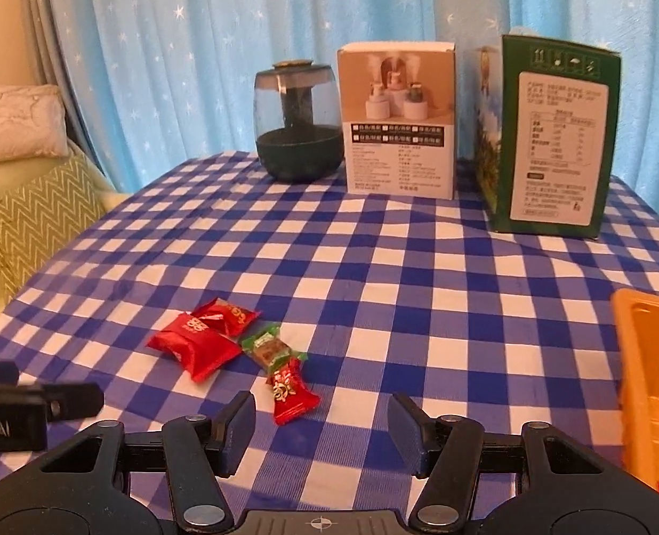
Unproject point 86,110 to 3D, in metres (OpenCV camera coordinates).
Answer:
(-0.833, -0.569, 1.130)

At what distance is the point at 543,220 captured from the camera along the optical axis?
0.371 metres

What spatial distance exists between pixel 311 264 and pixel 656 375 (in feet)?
0.988

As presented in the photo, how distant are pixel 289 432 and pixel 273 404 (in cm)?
2.5

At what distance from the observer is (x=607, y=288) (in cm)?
29.3

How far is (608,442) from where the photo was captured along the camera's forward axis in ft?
0.599

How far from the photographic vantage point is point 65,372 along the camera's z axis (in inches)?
10.68

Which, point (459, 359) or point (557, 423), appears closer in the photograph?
point (557, 423)

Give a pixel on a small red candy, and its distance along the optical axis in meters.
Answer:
(289,394), 0.228 meters

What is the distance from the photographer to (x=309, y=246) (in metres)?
0.393

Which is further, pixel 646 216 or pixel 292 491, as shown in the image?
pixel 646 216

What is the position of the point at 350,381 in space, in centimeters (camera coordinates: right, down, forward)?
(1.3, 7.3, 25.0)

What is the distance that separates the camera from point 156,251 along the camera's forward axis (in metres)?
0.415

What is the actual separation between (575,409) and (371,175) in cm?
35.6

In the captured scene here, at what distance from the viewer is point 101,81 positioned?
1062 mm

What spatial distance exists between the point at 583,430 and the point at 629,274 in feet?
0.661

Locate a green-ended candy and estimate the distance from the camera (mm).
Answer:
(271, 346), 267 mm

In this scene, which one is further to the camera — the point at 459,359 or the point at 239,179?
the point at 239,179

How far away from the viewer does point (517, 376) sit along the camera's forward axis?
237 mm
